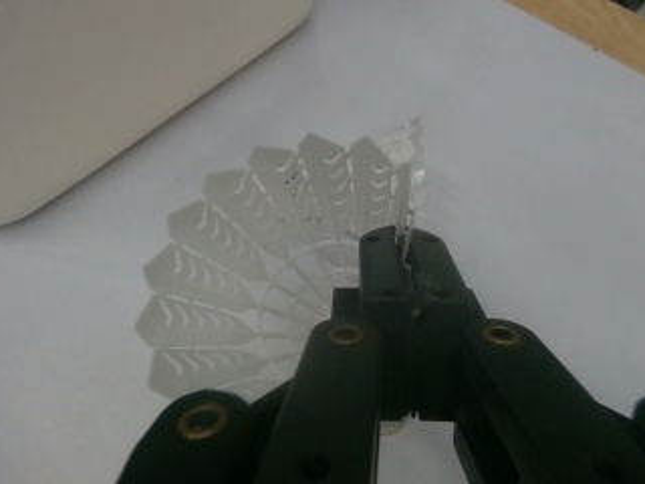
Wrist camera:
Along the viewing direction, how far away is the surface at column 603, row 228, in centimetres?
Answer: 22.6 cm
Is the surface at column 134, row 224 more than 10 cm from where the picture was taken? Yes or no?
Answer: Yes
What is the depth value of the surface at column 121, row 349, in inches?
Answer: 7.7 in
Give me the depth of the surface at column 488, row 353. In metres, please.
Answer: 0.066 m
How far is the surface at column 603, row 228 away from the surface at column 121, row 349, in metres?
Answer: 0.246 m
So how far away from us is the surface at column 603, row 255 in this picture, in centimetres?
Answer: 21.9 cm
